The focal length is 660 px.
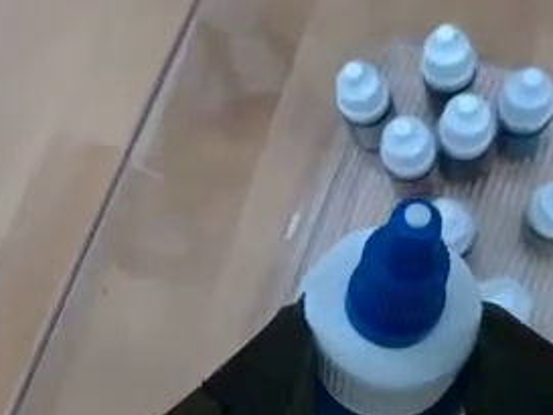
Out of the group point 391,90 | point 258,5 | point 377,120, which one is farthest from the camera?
point 258,5

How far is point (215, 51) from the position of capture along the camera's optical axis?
27.9 centimetres

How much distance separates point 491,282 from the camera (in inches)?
7.39

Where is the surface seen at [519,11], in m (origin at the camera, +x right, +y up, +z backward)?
(0.093, 0.075, -0.244)

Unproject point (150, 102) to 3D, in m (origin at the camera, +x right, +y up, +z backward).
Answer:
(-0.052, 0.044, -0.282)

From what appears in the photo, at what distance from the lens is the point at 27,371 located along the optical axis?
0.267 metres

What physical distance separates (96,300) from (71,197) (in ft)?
0.151

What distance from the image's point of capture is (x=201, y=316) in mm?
251

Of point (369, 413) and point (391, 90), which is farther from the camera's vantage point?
point (391, 90)

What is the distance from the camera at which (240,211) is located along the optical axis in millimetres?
257

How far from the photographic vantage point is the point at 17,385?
26.7cm

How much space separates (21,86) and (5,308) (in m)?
0.100

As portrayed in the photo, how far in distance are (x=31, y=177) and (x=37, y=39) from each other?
66mm

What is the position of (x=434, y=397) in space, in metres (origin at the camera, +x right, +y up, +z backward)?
(0.024, -0.029, -0.096)

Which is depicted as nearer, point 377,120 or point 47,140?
point 377,120

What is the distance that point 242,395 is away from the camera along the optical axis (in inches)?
2.88

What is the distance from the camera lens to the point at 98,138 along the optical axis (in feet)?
0.935

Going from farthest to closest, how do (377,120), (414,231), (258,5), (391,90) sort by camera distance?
(258,5)
(391,90)
(377,120)
(414,231)

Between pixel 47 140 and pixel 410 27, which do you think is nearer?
pixel 410 27

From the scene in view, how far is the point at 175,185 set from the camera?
0.268 metres

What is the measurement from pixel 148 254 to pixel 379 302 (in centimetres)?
18.7

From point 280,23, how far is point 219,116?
46mm

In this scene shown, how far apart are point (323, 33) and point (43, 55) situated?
12.9 centimetres
